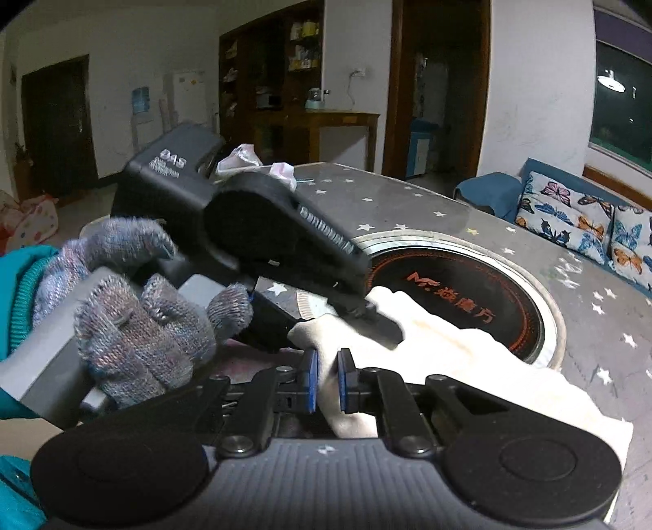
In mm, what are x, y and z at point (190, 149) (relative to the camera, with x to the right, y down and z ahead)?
(-74, -72, 142)

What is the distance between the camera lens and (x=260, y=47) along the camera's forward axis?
3.094 m

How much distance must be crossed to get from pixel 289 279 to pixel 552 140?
215.8 cm

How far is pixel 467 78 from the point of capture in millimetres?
2895

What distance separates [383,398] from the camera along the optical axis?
0.077 m

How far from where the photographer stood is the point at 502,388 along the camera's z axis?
7.16 inches

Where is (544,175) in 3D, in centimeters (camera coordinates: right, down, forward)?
(135.1, -65.3, 142.4)

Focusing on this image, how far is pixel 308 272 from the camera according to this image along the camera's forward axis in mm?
154

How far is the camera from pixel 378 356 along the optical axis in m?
0.181

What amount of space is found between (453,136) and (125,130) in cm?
439.8

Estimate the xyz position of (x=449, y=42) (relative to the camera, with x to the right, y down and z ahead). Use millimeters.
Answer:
(1552, -3000, 2666)

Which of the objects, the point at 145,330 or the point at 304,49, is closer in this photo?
the point at 145,330

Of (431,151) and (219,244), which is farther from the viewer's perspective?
(431,151)

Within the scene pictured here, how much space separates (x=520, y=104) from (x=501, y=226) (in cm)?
174.1

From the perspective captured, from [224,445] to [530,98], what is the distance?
228.2 centimetres

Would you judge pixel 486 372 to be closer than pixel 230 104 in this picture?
Yes

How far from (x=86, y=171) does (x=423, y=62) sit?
4.729 m

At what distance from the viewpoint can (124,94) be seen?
276.5cm

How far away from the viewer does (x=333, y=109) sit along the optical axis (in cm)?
236.8

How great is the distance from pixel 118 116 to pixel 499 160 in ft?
14.303

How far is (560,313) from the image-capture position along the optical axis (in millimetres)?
288

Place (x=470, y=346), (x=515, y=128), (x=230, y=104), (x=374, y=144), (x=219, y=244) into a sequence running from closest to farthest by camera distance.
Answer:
(x=219, y=244), (x=470, y=346), (x=515, y=128), (x=374, y=144), (x=230, y=104)

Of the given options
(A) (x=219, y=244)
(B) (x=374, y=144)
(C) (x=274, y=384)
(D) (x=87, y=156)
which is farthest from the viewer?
(D) (x=87, y=156)
